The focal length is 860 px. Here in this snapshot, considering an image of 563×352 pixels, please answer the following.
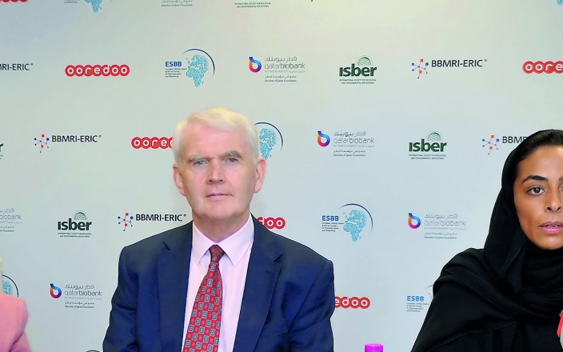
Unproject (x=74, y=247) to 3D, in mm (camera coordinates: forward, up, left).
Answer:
(4681, -392, 1135)

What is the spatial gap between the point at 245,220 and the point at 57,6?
2473 mm

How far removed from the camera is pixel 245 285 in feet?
8.63

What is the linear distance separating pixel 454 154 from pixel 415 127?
243 millimetres

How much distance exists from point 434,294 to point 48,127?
279cm

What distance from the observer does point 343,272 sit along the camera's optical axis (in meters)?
4.55

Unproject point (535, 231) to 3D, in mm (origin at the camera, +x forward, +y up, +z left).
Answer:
(2491, -160, -723)

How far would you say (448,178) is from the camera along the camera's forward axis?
14.7 ft

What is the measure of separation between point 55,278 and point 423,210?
2024 mm

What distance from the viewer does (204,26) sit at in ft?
15.1

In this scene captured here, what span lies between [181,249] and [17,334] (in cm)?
56

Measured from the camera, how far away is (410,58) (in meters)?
4.51

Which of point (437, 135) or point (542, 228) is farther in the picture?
point (437, 135)

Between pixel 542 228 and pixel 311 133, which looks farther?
pixel 311 133

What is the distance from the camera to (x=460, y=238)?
14.7 feet

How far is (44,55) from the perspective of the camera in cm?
471

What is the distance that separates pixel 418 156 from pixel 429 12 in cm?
74

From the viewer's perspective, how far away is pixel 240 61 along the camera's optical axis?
15.1 feet

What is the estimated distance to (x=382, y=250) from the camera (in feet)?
14.8

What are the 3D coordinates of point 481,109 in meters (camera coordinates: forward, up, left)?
(4.47, 0.34, -1.02)
